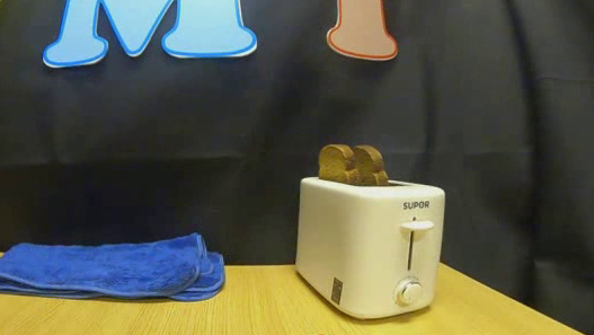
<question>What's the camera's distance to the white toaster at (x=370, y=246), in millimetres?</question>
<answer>364 millimetres.</answer>
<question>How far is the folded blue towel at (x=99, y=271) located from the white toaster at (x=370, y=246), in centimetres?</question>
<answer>34.2 centimetres.</answer>
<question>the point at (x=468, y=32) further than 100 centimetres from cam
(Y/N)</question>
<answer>N.</answer>
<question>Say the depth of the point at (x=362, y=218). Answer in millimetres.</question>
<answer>371 millimetres.</answer>
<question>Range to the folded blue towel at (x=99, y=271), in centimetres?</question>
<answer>40.3 centimetres.</answer>
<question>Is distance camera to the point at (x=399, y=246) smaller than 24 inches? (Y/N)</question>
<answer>Y.</answer>
